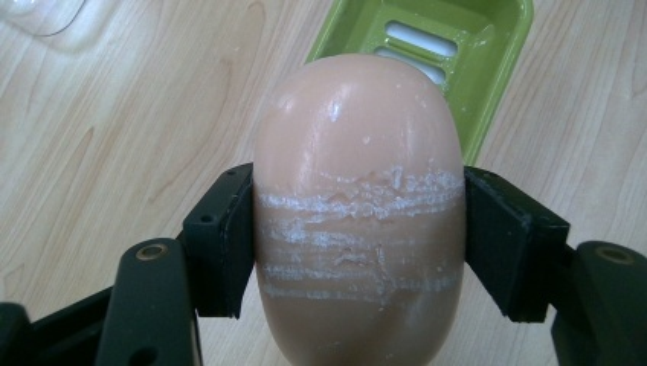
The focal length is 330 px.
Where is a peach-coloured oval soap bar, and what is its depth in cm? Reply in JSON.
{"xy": [360, 185], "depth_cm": 7.1}
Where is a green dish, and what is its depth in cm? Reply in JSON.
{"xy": [460, 37], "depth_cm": 18.6}
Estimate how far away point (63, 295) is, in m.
0.196
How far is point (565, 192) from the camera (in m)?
0.178
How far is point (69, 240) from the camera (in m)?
0.200
